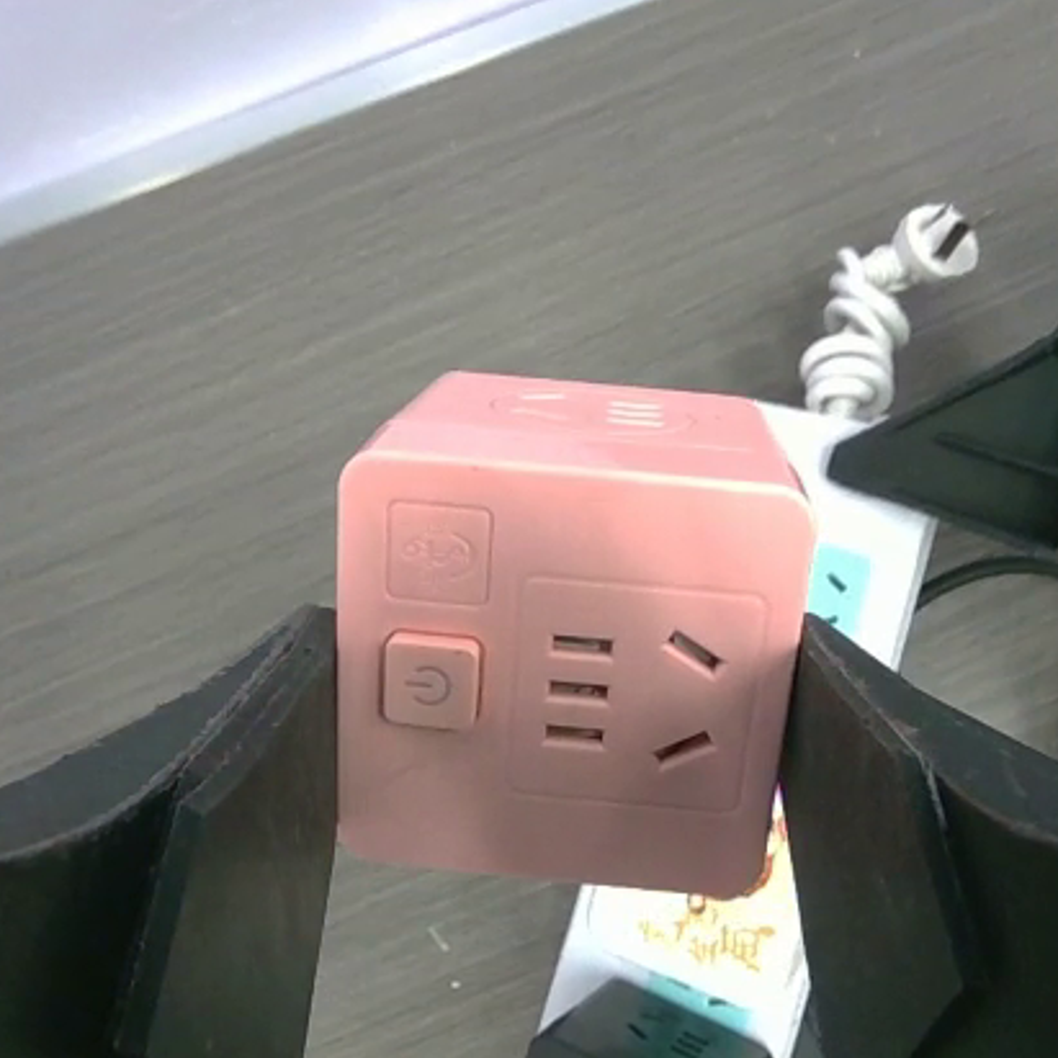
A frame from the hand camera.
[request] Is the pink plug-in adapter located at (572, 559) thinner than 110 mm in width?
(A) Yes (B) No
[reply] A
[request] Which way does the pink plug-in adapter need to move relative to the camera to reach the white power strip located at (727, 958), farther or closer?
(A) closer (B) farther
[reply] B
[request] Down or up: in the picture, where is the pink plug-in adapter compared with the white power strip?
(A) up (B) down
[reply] A
